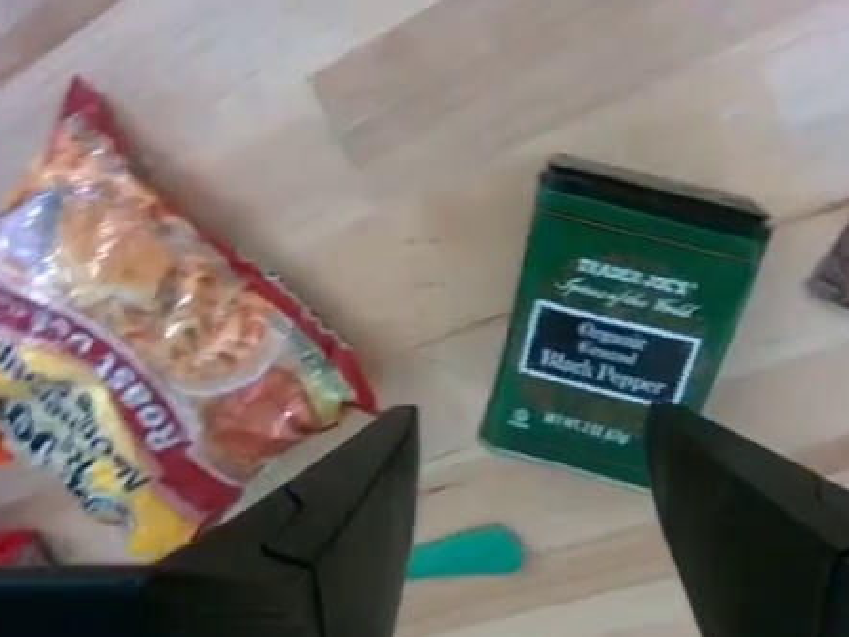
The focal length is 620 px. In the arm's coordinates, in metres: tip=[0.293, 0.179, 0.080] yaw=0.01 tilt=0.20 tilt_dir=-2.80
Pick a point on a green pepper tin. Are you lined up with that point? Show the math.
Green pepper tin: pixel (626, 327)
Spot straight below the gripper: (570, 314)
Gap right in the image ≈ 0.014 m
Gap up in the image ≈ -0.003 m
Image right, in the arm's axes = (cos(yaw), sin(yaw)) = (cos(0.01), sin(0.01)) = (1.000, 0.010)
Image up, in the arm's axes = (-sin(yaw), cos(yaw)) = (-0.010, 1.000)
Move = gap right × image right + gap up × image up = 0.014 × (1.000, 0.010) + (-0.003) × (-0.010, 1.000) = (0.014, -0.003) m
Target = tip + move = (0.293, 0.179) + (0.014, -0.003) = (0.307, 0.176) m
Length of the move = √(0.014² + (-0.003)²) = 0.014 m
Lined up (within 0.02 m)? 0.014 < 0.02, so yes
